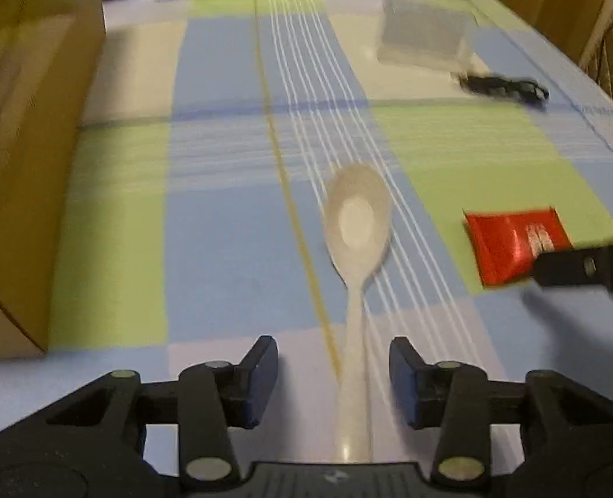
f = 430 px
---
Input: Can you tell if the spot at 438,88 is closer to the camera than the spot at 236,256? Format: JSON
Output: {"value": false}
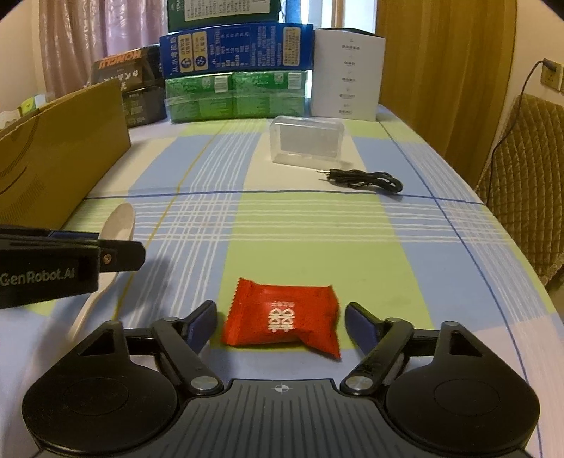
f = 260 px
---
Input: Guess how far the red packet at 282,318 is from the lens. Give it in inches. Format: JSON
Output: {"value_in": 5.5}
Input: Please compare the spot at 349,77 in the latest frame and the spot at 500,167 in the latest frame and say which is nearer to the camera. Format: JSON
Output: {"value": "spot at 349,77 in the latest frame"}
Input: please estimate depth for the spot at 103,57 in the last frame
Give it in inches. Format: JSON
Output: {"value_in": 38.6}
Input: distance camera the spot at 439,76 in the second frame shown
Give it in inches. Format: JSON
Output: {"value_in": 20.5}
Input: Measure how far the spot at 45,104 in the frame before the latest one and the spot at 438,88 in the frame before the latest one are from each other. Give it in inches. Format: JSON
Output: {"value_in": 11.6}
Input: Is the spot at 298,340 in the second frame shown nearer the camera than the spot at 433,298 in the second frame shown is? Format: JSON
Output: {"value": true}
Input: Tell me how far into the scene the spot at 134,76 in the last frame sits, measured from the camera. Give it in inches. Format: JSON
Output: {"value_in": 15.1}
